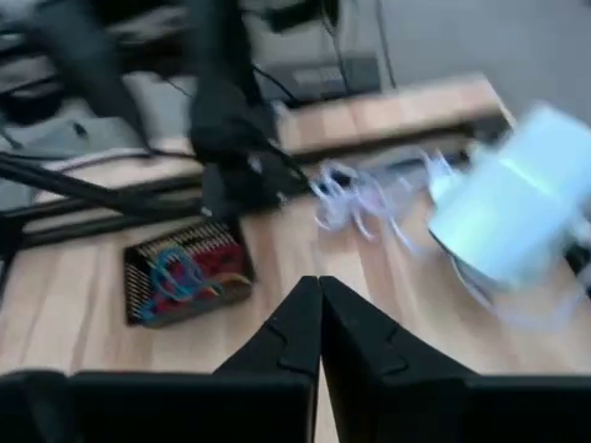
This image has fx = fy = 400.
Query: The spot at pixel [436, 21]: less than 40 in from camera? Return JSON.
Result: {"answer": false}
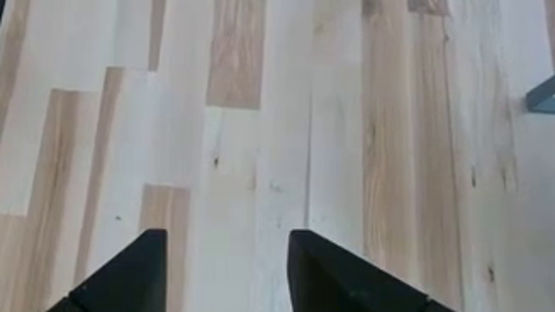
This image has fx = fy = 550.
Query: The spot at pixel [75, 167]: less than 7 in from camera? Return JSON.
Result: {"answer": false}
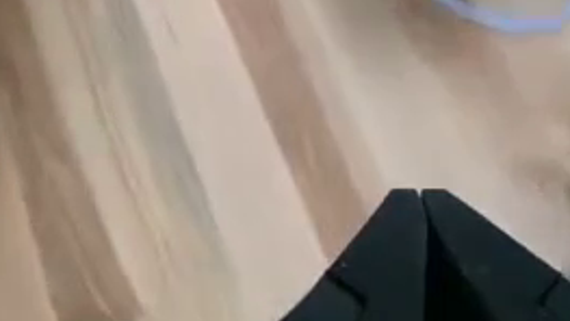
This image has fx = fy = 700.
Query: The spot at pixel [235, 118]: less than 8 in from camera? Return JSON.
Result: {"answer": false}
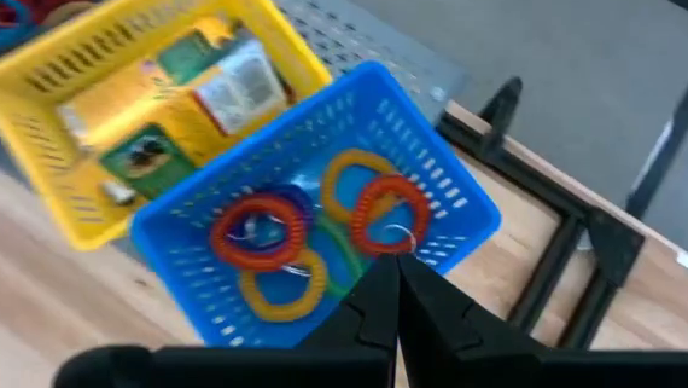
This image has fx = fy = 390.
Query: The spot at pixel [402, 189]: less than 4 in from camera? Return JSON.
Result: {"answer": false}
